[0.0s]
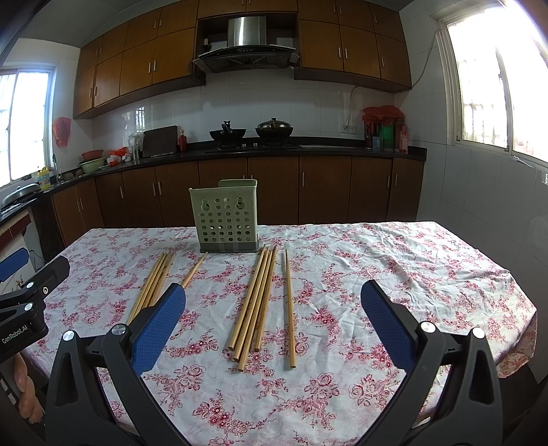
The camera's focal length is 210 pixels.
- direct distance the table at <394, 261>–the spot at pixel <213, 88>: 2.12 m.
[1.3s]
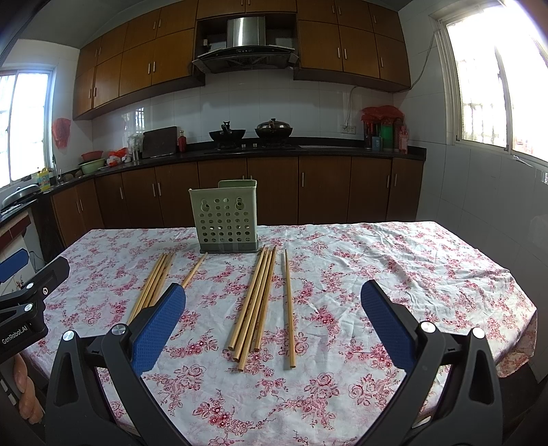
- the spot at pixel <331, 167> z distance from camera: 1.51 m.
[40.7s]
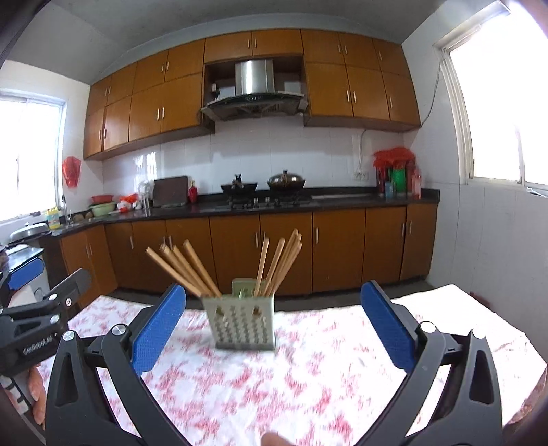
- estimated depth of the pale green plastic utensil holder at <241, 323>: 0.36 m.
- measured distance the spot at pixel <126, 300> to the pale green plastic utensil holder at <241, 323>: 1.83 m.
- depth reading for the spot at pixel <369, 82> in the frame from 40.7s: 1.44 m.
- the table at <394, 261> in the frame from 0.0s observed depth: 0.37 m.
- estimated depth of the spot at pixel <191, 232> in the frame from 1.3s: 0.53 m.
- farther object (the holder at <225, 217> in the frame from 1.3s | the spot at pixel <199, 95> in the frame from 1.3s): The spot at pixel <199, 95> in the frame from 1.3s.
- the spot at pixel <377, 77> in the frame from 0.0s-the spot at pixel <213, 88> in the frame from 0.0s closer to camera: The spot at pixel <377, 77> in the frame from 0.0s.
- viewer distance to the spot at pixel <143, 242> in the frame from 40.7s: 1.55 m.
